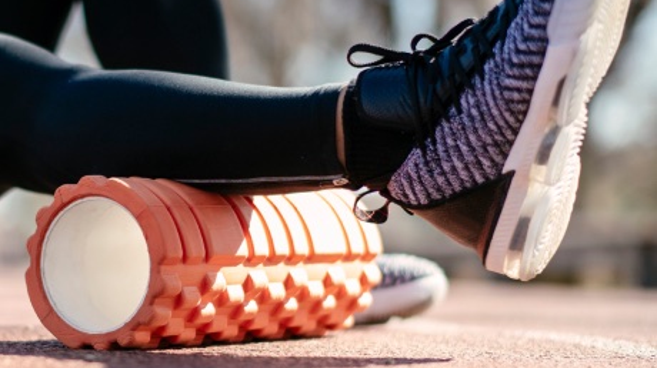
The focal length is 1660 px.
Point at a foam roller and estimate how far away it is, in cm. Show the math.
Location: (197, 264)
Edge pixels: (29, 267), (374, 264)
Apparent size = sqrt((374 - 29)**2 + (267 - 264)**2) = 345 px
Actual size ~ 27.9 cm
Depth = focal length * actual size / apparent size = 1660 * 27.9 / 345 = 134.2 cm
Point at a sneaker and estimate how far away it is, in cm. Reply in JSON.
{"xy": [506, 97], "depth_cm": 117.1}
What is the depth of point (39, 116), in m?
1.283
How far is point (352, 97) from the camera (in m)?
1.208
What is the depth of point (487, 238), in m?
1.220
